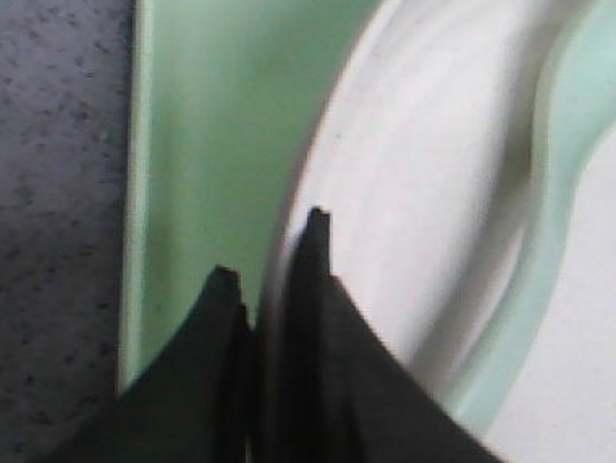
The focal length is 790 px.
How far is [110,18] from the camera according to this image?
0.677ft

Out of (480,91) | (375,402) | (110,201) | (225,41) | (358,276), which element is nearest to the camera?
(375,402)

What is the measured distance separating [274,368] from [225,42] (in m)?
0.13

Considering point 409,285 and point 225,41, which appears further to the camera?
point 225,41

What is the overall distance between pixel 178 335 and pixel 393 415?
0.101 feet

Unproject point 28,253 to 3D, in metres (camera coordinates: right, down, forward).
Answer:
(-0.065, 0.005, 0.185)

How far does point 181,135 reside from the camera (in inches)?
8.34

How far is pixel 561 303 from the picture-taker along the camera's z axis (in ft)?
0.63

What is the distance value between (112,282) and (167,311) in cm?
1.6

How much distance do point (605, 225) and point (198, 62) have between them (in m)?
0.12

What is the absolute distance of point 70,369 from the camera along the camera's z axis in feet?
0.62

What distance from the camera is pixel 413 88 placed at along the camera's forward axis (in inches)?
6.49

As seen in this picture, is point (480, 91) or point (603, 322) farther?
point (603, 322)

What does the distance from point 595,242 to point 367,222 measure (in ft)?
0.24

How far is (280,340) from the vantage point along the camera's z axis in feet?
0.38

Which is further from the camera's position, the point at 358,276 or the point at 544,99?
the point at 544,99

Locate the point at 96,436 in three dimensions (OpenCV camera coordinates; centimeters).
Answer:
(-1.9, 1.9, 7.4)

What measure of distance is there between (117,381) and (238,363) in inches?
3.87

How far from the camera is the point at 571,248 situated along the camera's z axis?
7.68 inches

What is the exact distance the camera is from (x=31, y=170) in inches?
7.40

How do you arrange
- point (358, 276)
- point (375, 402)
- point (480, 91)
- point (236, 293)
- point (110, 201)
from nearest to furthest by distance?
point (375, 402) → point (236, 293) → point (358, 276) → point (480, 91) → point (110, 201)

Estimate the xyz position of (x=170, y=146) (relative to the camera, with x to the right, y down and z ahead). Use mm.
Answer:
(-36, -22, 208)

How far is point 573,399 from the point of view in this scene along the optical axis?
0.19 metres
